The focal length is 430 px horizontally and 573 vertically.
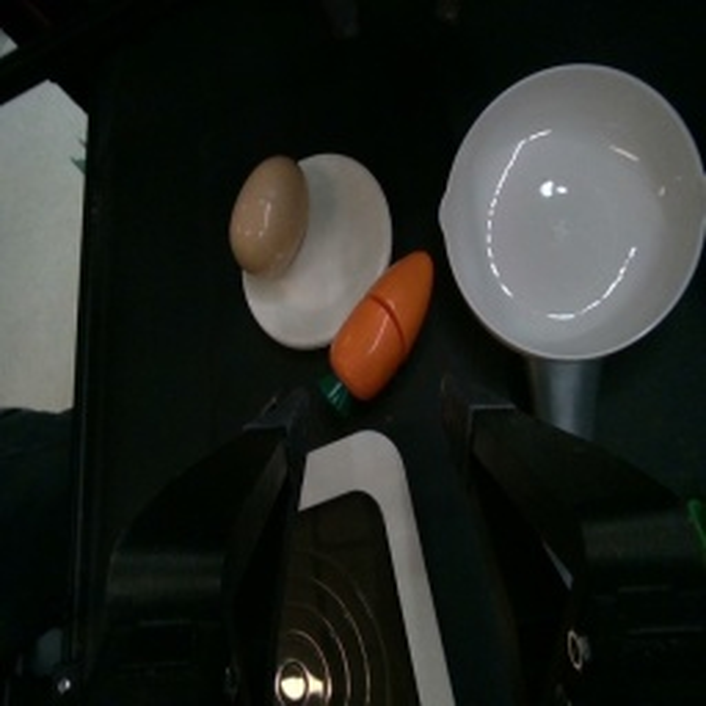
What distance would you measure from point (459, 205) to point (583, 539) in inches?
8.43

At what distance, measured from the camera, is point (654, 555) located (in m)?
0.070

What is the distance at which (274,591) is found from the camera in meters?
0.107

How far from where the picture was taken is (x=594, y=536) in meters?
0.071

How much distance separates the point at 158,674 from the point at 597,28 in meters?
0.346

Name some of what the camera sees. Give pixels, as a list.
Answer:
- egg (271,210)
- plate (313,249)

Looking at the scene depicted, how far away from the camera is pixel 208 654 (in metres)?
0.068

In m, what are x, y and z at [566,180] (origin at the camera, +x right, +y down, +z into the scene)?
(0.128, -0.078, 0.257)

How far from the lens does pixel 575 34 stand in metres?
0.282

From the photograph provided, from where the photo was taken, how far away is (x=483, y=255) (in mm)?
258

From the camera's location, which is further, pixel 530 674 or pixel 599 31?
pixel 599 31

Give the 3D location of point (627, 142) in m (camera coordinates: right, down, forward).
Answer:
(0.160, -0.093, 0.249)

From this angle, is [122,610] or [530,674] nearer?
[122,610]

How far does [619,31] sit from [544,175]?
0.301ft

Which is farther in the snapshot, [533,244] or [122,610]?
[533,244]

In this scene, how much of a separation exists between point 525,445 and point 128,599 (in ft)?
0.265

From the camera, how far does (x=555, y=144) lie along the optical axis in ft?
0.859

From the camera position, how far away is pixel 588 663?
0.071 metres
